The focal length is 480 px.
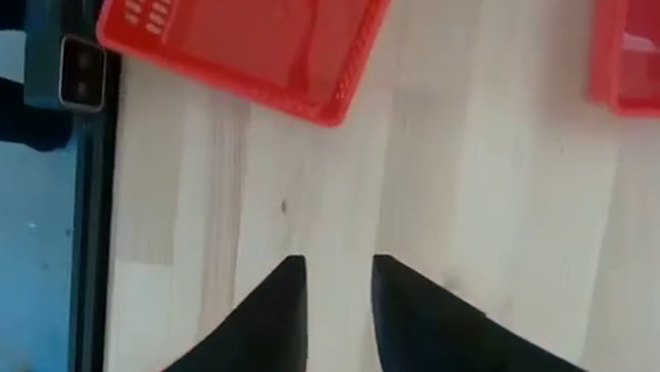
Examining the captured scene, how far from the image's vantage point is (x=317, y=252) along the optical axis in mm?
328

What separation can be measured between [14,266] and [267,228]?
1101 mm

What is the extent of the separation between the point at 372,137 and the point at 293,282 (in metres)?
0.239

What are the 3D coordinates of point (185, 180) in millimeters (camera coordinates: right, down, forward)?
(-101, -4, 332)

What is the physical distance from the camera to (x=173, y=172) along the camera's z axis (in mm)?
332

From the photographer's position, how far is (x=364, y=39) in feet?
0.911

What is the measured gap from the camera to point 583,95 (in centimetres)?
30.6

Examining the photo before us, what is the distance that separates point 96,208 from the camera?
1.091ft

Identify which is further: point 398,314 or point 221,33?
point 221,33

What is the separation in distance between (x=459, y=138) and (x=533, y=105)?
4.8cm

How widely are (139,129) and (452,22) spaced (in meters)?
0.219

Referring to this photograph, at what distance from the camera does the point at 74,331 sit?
341mm

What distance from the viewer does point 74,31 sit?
0.932 feet

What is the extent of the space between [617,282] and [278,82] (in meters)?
0.250

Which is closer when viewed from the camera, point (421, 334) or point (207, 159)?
point (421, 334)

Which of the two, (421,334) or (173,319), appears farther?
(173,319)

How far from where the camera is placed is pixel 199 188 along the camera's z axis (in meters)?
0.331

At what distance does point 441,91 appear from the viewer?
1.026 ft

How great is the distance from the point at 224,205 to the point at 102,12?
140 millimetres

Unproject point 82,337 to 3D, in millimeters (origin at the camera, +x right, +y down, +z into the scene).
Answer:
(-185, 113, 344)

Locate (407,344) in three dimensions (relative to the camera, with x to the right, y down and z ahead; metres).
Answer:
(0.013, 0.027, 0.083)
